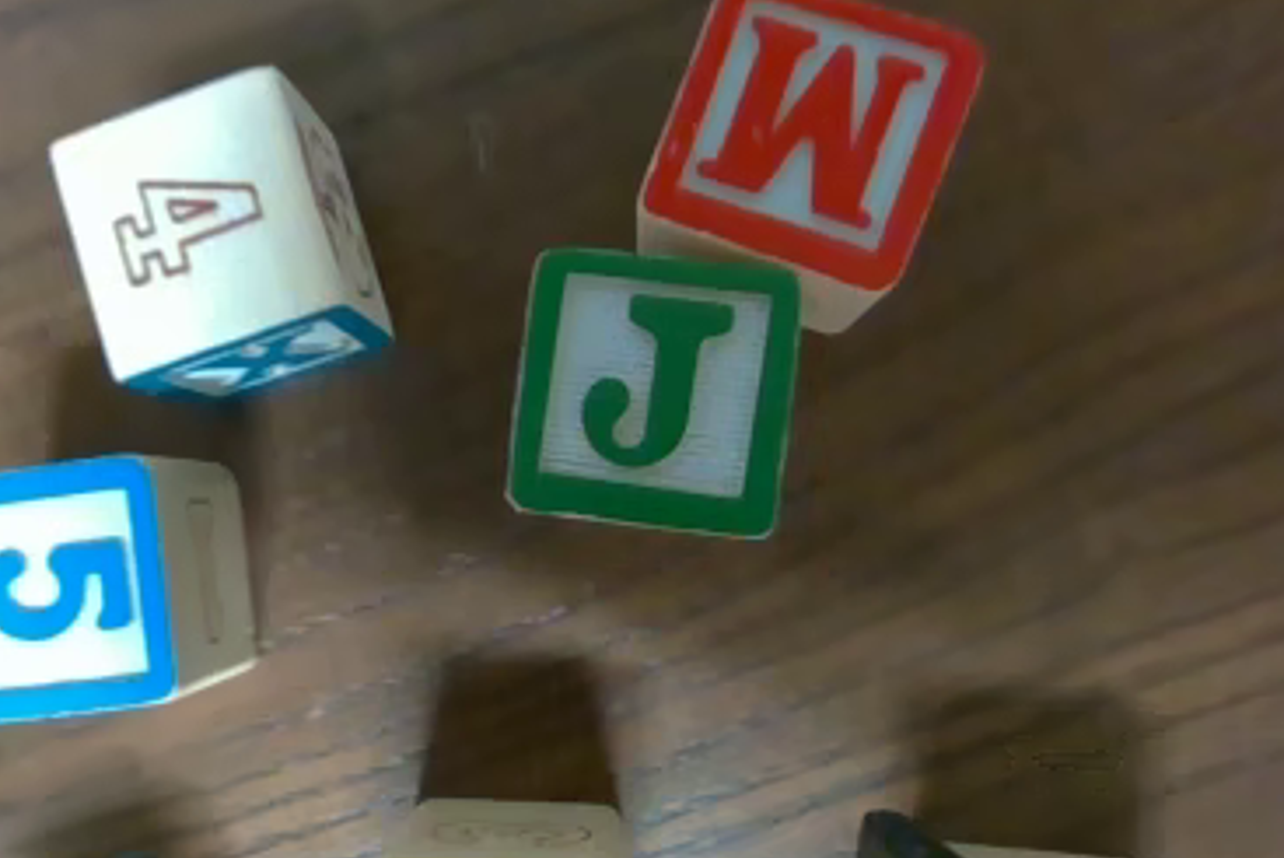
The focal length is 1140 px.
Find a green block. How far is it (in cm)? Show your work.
Pixel: (659, 334)
Edges: (523, 374), (787, 405)
Span in pixels = √((787 - 523)² + (405 - 374)²) = 266 px
Physical span ≈ 3.0 cm
Depth = focal length · physical span / span in pixels = 1140 · 3.0 / 266 = 12.9 cm
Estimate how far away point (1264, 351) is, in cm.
14.8
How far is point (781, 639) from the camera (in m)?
0.16
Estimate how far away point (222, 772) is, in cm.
16.6
